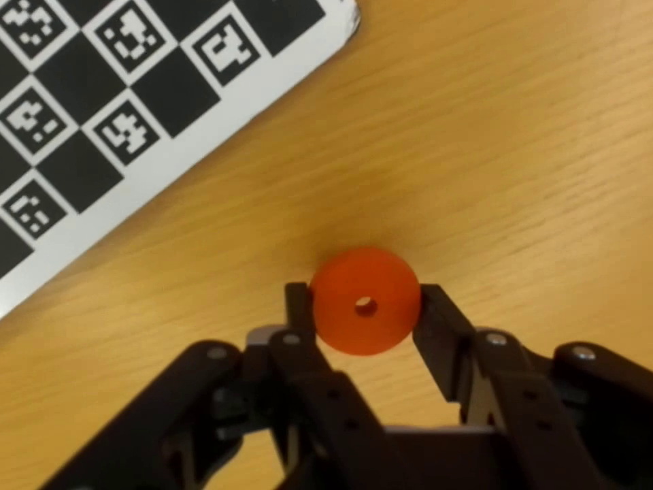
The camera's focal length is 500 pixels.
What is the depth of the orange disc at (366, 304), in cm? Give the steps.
True size ≈ 3.6 cm
Edges: (359, 248), (373, 354)
Apparent size = √((373 - 359)² + (354 - 248)²) = 107 px
Depth = focal length · true size / apparent size = 500 · 3.6 / 107 = 16.8 cm
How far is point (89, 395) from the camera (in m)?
0.211
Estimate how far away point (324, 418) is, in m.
0.089
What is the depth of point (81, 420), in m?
0.215
